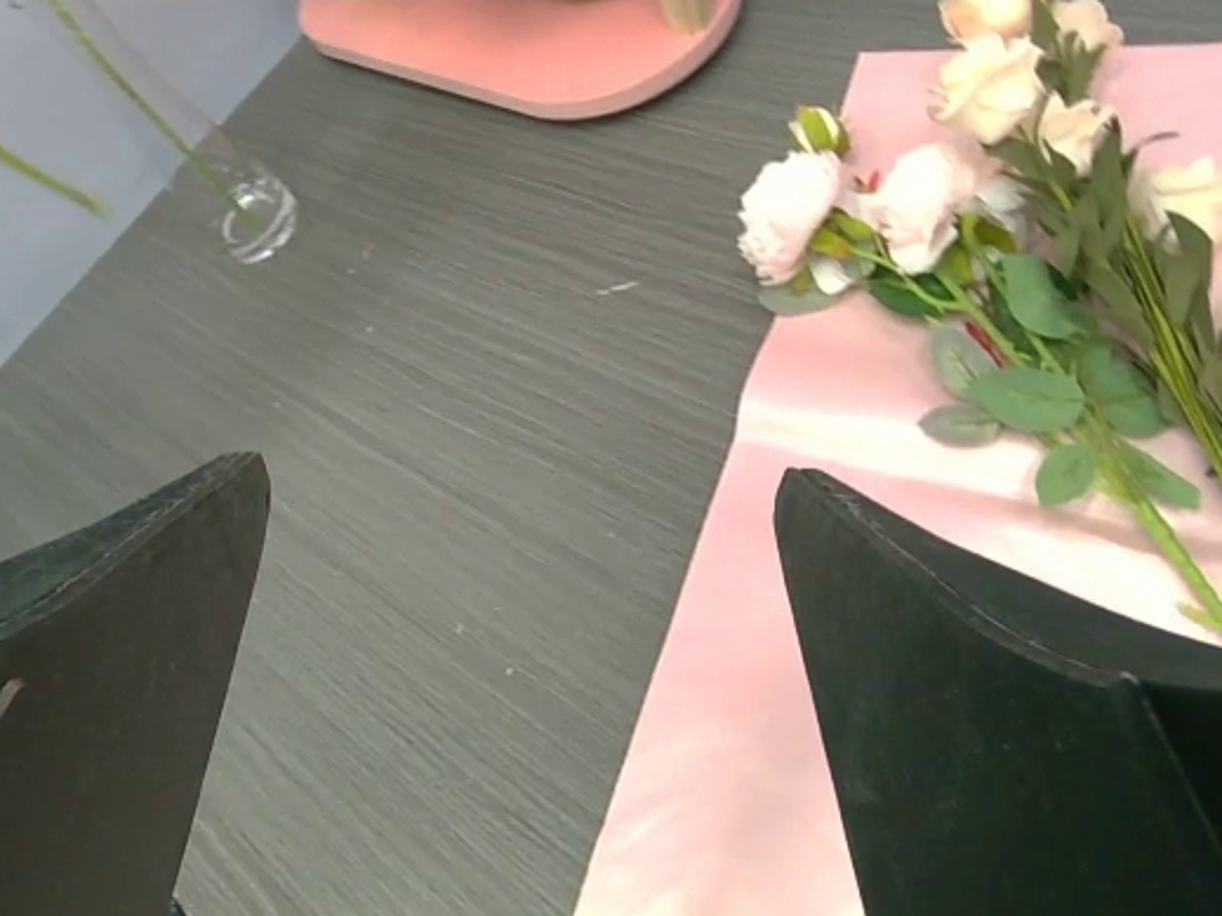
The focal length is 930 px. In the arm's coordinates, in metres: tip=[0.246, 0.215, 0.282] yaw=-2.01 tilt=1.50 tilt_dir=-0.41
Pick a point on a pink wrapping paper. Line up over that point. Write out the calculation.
Pink wrapping paper: pixel (721, 844)
Spot straight below the gripper: (782, 803)
Error right in the picture ~ -0.024 m
Error up in the picture ~ -0.012 m
Picture right, in the arm's axes = (cos(yaw), sin(yaw)) = (cos(-2.01), sin(-2.01)) = (-0.425, -0.905)
Picture up, in the arm's axes = (-sin(yaw), cos(yaw)) = (0.905, -0.425)
Move = error right * picture right + error up * picture up = -0.024 * (-0.425, -0.905) + (-0.012) * (0.905, -0.425) = (-0.001, 0.027) m
Goal = tip + move = (0.246, 0.215) + (-0.001, 0.027) = (0.245, 0.242) m
Length of the move = sqrt((-0.001)**2 + 0.027**2) = 0.027 m
Already lined up (within 0.02 m)? 0.027 >= 0.02, so no
